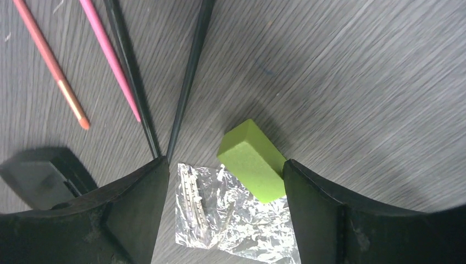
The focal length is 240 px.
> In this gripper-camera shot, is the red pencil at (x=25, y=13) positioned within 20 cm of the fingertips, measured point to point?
yes
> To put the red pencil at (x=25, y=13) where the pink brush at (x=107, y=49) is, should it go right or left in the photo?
right
